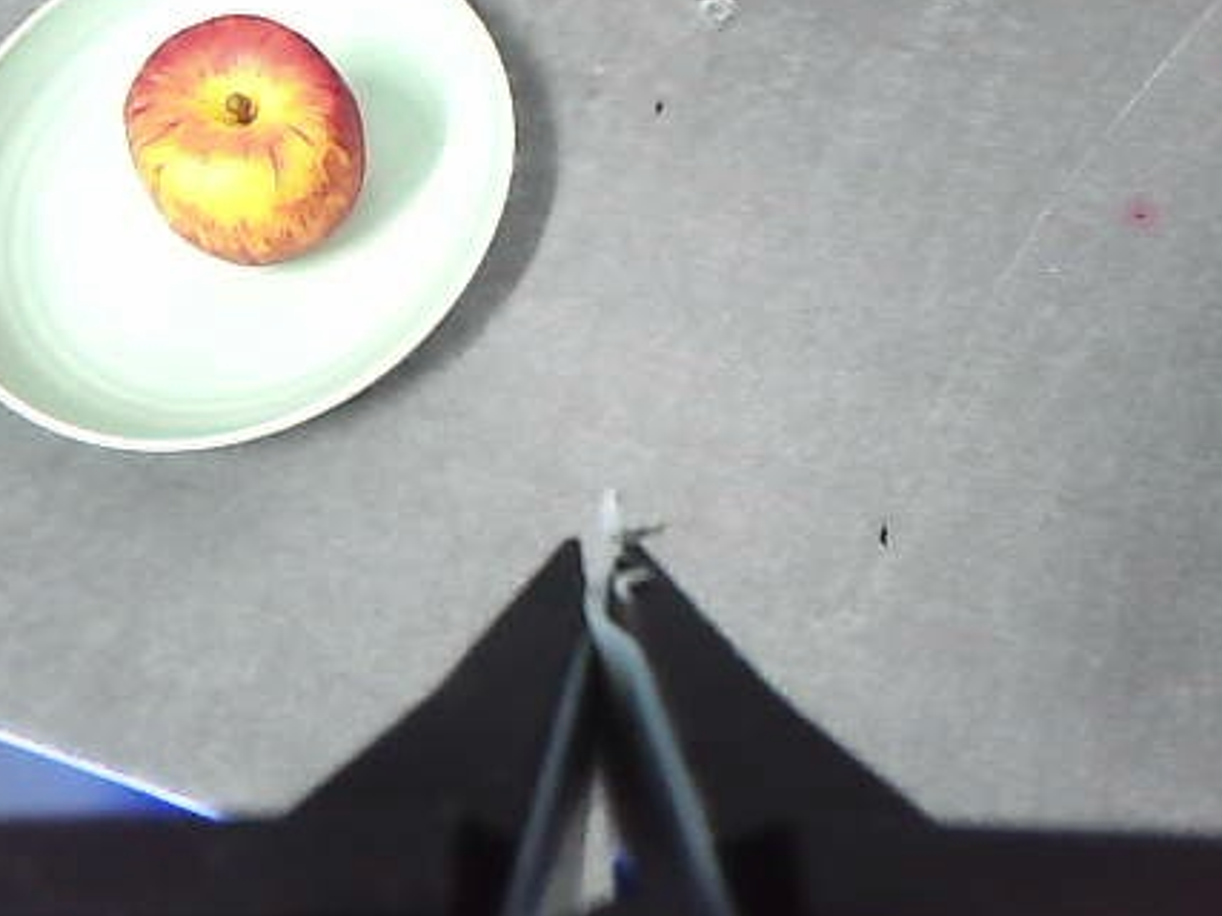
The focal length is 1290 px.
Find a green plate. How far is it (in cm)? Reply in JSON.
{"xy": [133, 342], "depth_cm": 42.9}
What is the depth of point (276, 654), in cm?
38.2
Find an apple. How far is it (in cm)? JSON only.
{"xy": [247, 130], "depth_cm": 38.1}
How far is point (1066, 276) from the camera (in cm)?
40.1
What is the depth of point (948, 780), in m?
0.346
